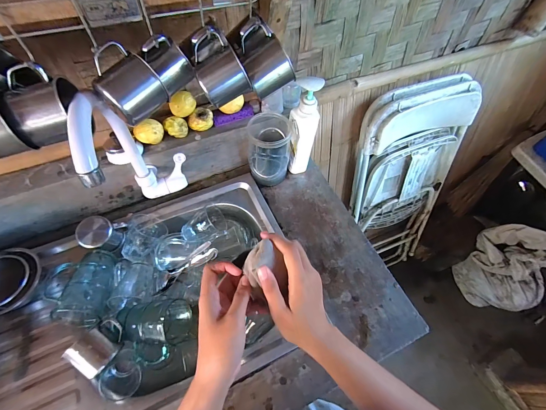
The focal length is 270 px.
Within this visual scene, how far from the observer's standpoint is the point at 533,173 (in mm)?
1116

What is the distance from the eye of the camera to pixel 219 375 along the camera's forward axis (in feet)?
0.857

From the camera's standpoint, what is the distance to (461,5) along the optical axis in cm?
75.3

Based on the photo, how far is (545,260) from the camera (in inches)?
43.95

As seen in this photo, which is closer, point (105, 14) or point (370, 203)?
point (105, 14)

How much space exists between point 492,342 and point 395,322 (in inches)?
48.85

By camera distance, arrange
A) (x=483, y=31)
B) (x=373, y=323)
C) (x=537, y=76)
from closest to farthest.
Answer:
1. (x=373, y=323)
2. (x=483, y=31)
3. (x=537, y=76)

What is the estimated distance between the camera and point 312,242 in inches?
23.26

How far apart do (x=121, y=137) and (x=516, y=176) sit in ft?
6.745

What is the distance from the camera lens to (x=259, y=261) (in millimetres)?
305

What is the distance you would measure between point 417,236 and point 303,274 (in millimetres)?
1254

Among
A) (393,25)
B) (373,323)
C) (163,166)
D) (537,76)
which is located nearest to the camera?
(373,323)

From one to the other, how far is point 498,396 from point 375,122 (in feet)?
4.368

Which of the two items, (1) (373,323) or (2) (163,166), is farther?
(2) (163,166)

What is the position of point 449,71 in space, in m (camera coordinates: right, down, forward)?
(0.604, -0.457, 0.912)

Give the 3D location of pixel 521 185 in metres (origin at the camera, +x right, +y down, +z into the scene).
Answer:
(1.499, -0.116, 1.603)

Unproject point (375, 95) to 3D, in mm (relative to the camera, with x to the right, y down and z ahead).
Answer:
(313, -336, 814)

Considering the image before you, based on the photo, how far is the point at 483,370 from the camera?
119.6 cm

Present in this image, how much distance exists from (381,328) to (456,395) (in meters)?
1.166

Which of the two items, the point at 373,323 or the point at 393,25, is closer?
the point at 373,323

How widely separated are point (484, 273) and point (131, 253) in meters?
1.584

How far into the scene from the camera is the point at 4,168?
569 mm

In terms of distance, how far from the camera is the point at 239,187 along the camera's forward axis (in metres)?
0.654
